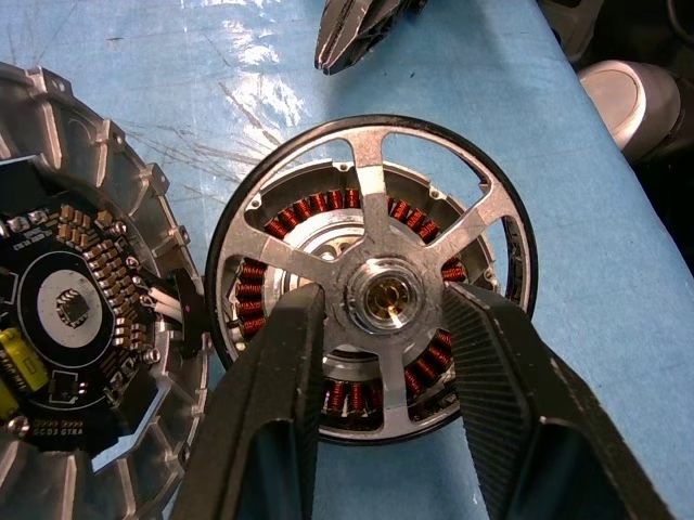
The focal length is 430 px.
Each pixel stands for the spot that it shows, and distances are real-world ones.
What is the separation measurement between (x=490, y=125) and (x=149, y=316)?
172 millimetres

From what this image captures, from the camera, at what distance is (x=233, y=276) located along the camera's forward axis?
12.7cm

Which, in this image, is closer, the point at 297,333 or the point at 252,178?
the point at 297,333

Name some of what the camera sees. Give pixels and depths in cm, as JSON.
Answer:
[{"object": "spoked rotor", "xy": [381, 296], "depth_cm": 10.9}, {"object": "copper windings", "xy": [325, 207], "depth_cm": 13.8}]

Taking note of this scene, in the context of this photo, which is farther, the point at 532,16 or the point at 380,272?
the point at 532,16

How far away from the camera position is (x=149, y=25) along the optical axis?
217 millimetres

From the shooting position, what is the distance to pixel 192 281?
12.0cm

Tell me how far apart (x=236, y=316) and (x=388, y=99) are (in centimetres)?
13.6

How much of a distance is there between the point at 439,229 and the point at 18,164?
110mm

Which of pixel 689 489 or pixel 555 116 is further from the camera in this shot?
pixel 555 116

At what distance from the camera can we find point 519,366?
0.221 ft

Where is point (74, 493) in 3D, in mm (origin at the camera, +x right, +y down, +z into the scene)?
(-46, 39, 72)

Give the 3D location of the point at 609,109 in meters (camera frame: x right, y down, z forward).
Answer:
(0.207, -0.122, 0.331)

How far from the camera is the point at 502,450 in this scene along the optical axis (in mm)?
69

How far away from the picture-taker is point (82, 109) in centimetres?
9.3

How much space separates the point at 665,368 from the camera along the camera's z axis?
164mm

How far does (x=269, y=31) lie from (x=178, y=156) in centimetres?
8.6

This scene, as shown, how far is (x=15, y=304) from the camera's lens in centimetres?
7.4
